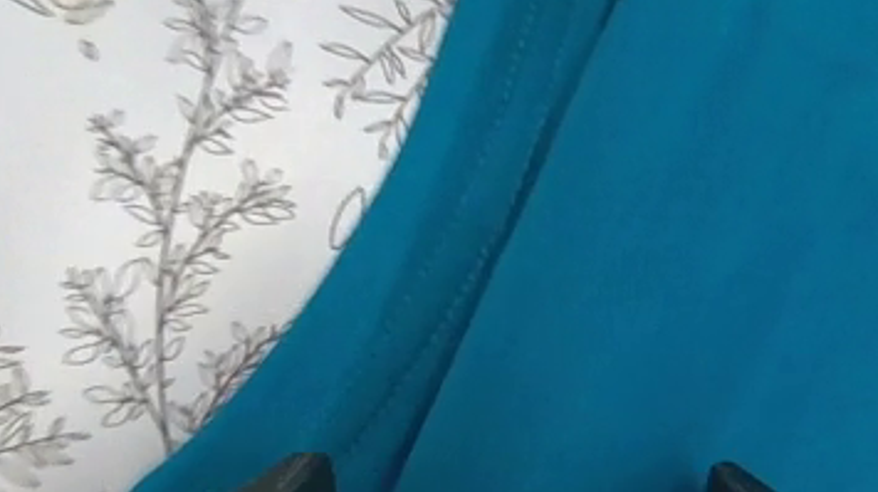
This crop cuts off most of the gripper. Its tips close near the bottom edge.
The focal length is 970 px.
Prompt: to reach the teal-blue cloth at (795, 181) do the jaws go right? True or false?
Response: True.

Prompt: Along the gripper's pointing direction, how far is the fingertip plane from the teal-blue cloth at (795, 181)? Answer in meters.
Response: 0.042 m.

